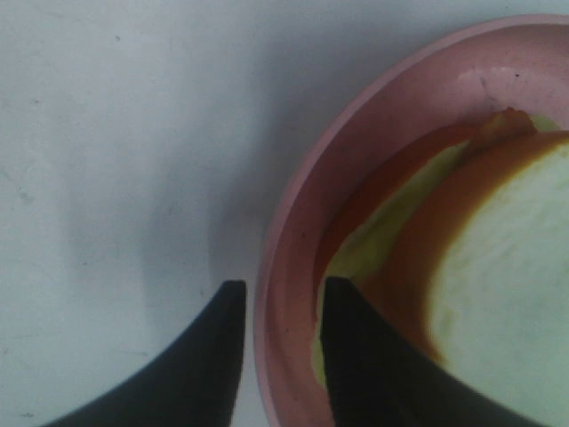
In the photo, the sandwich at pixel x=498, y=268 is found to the right of the gripper.
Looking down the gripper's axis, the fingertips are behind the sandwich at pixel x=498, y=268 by 2.1 cm.
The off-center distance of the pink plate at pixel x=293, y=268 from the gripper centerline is 0.4 cm to the right.
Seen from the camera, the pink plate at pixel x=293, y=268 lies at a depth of 16.3 cm.
